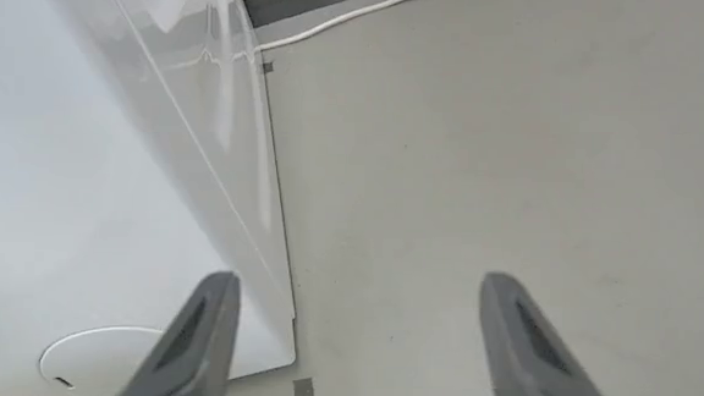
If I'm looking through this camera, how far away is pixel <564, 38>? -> 69.8 cm
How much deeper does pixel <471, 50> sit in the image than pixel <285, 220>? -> 10.6 cm
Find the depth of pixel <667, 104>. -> 60.5 cm
